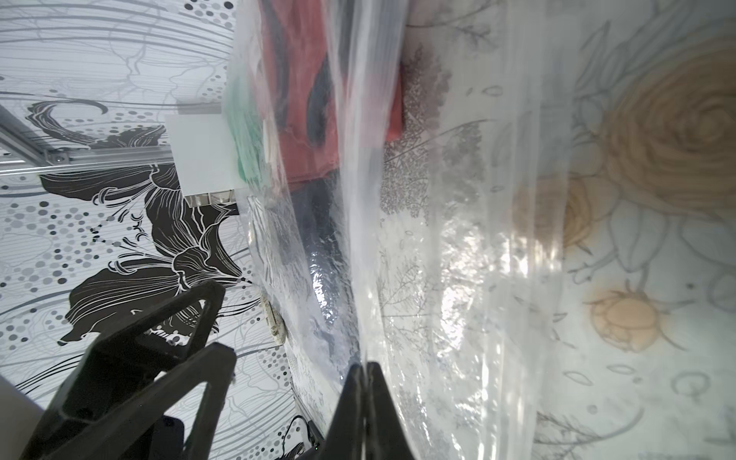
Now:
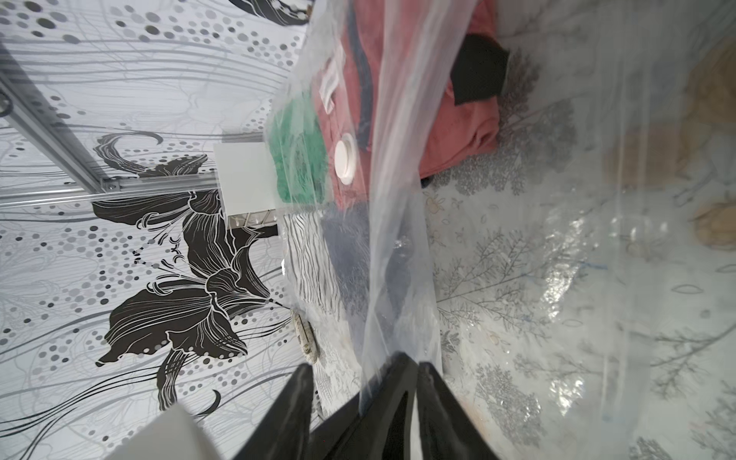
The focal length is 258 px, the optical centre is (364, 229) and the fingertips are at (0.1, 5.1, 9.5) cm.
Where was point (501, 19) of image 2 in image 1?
[416, 6]
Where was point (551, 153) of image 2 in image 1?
[460, 185]
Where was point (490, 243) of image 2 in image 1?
[407, 272]
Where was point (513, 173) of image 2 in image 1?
[425, 201]
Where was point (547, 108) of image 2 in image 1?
[456, 129]
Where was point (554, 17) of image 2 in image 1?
[465, 8]
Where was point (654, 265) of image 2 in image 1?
[550, 341]
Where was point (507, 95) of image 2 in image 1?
[419, 104]
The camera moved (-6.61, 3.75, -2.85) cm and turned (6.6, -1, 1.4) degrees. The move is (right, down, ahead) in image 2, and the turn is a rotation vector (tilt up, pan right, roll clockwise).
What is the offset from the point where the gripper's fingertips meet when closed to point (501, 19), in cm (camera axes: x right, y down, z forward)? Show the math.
Same point in image 1: (416, 6)
Lens distortion: small
Corrected for the turn = (416, 6) rotated by (-6.6, 1, -1.4) degrees = (411, 52)
Shift in x = 411 - 501 = -90 px
Pixels from centre = 411 - 364 = 47 px
Depth = (focal length * move right - pixels from centre * move ahead) / shift = (258 * (-6.61) - 47 * (-2.85)) / (-90) = (-1705.38 - (-133.95)) / (-90) = -1571.43 / (-90) = 17.5 cm
Right of the camera ~ 9.3 cm
Down from the camera ~ -13.3 cm
Offset = (right, down, depth) - fingertips = (9.3, -13.3, 17.5) - (0.1, 5.1, 9.5) = (9.2, -18.4, 8.0) cm
Between the fingers? no
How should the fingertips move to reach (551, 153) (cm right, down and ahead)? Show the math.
Same point in image 1: (460, 185)
Lens distortion: small
Corrected for the turn = (460, 185) rotated by (-6.6, 1, -1.4) degrees = (463, 213)
Shift in x = 463 - 551 = -88 px
Pixels from centre = 463 - 364 = 99 px
Depth = (focal length * move right - pixels from centre * move ahead) / shift = (258 * (-6.61) - 99 * (-2.85)) / (-88) = (-1705.38 - (-282.15)) / (-88) = -1423.23 / (-88) = 16.2 cm
Right of the camera ~ 11.8 cm
Down from the camera ~ -4.5 cm
Offset = (right, down, depth) - fingertips = (11.8, -4.5, 16.2) - (0.1, 5.1, 9.5) = (11.7, -9.6, 6.7) cm
Between the fingers? no
